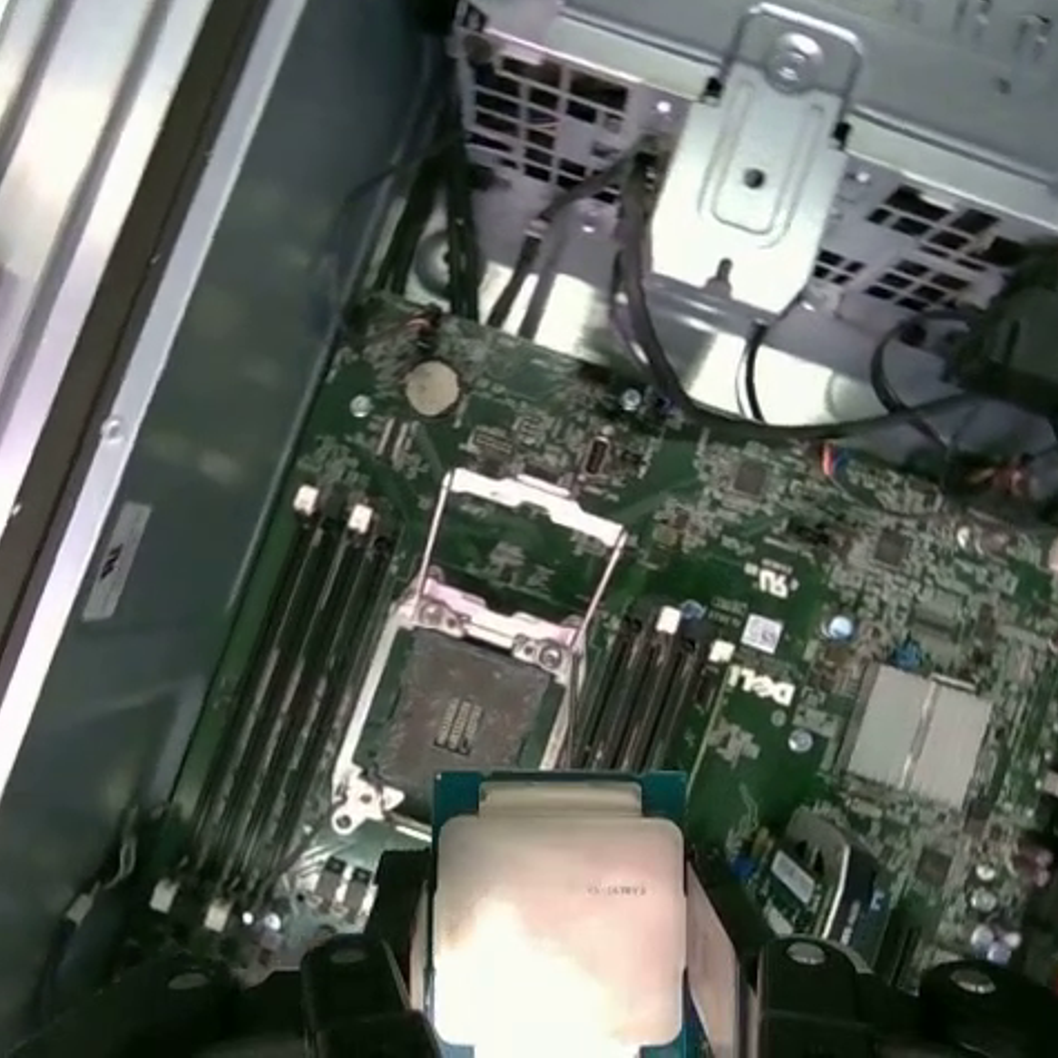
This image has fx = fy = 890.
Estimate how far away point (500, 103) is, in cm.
29.7
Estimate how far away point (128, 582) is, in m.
0.23
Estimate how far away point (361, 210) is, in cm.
31.1
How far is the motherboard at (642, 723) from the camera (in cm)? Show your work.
Physical size ≈ 30.0 cm
Opposite edges: (240, 604), (1022, 836)
Apparent size = sqrt((1022 - 240)^2 + (836 - 604)^2) = 816 px
Depth = focal length * physical size / apparent size = 890 * 30.0 / 816 = 32.7 cm
